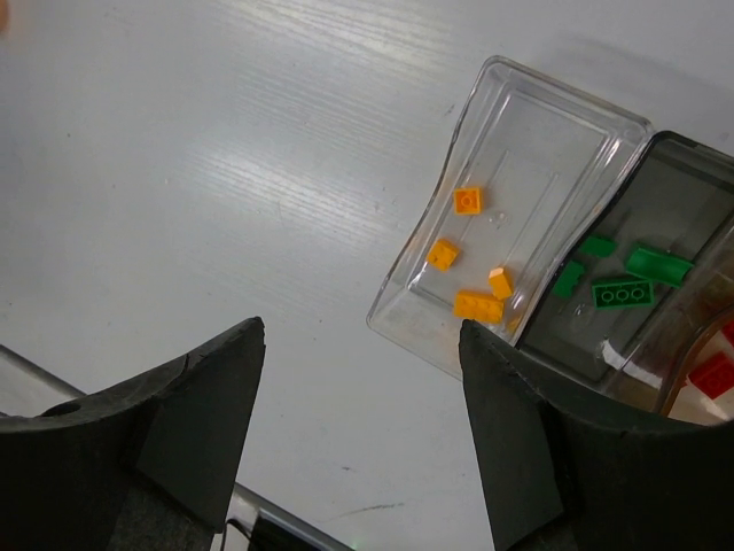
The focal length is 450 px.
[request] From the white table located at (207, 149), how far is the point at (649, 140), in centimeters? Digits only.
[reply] 29.3
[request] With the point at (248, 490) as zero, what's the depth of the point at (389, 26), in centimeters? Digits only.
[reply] -18.1
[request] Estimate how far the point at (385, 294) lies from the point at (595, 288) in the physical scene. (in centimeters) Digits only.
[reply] 14.0
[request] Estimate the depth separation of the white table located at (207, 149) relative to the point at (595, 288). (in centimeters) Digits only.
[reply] 7.2
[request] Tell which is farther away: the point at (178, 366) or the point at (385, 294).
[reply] point at (385, 294)
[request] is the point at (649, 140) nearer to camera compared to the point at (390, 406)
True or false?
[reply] true
